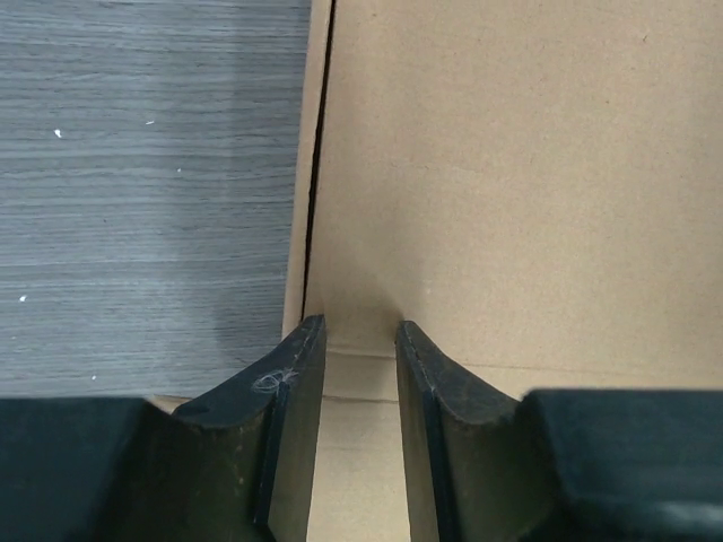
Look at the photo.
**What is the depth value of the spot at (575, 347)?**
approx. 0.175 m

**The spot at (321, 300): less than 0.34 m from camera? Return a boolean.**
true

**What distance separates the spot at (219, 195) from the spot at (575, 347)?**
approx. 0.161 m

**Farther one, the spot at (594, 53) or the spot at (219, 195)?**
the spot at (219, 195)

